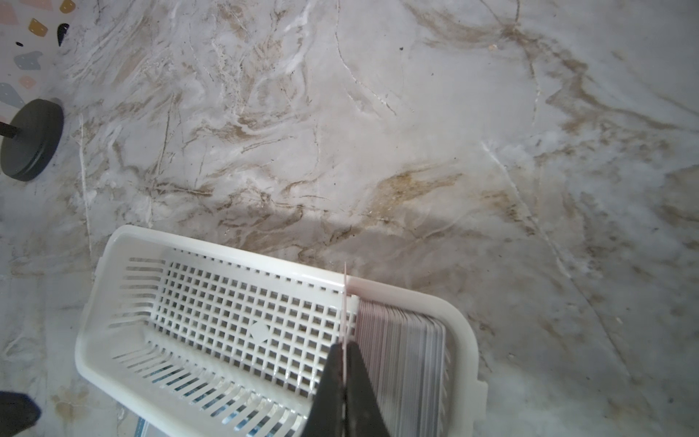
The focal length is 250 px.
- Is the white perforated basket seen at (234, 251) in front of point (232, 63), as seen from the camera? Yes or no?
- yes
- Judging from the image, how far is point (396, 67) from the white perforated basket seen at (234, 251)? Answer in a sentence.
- The distance is about 17.5 centimetres.
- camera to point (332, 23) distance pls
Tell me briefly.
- 22.3 centimetres or so.
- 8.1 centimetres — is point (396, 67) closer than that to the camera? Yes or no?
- no
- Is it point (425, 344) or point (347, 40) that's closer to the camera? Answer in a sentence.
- Point (425, 344) is closest.
